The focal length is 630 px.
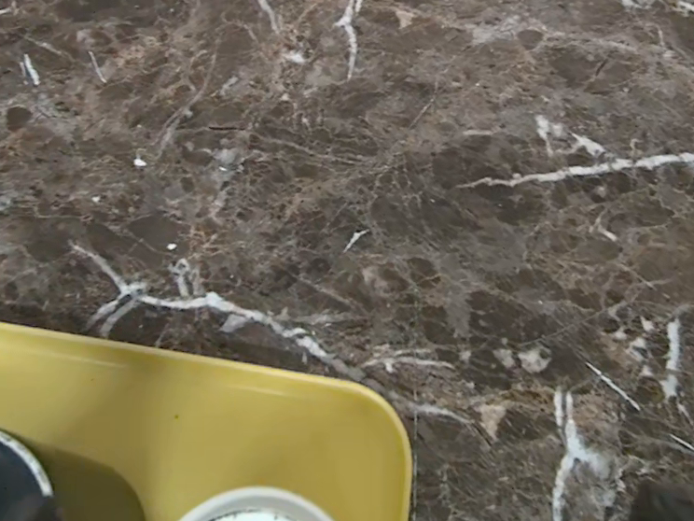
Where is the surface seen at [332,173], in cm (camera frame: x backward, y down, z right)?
(-36.7, -4.9, -0.8)

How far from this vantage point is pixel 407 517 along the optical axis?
0.952ft

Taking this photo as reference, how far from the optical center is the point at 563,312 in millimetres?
336

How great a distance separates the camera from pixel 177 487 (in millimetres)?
305

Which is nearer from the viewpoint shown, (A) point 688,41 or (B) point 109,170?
(B) point 109,170

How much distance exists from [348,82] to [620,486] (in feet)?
0.832

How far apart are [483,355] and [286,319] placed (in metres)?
0.103

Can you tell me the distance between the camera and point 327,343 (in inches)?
13.06

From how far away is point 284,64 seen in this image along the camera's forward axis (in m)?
0.396

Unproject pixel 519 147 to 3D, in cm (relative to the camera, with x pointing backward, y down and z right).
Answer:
(-37.3, -6.5, 10.4)

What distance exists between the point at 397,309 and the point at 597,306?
0.106 m

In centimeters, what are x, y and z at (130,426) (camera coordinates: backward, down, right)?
(-31.4, 7.2, -10.3)

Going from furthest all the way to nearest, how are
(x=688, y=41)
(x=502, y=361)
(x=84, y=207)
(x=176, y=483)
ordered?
(x=688, y=41) → (x=84, y=207) → (x=502, y=361) → (x=176, y=483)

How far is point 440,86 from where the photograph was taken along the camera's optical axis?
38.9 cm

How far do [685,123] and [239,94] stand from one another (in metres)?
0.278

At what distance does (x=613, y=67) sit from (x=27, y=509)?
1.318ft

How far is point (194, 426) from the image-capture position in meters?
0.313

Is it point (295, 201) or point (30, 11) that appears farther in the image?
point (30, 11)

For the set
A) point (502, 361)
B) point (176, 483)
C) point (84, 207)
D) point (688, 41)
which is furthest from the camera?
point (688, 41)

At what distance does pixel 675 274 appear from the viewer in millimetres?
343

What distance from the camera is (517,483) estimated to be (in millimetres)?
308

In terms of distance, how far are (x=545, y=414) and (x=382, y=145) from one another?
163 mm
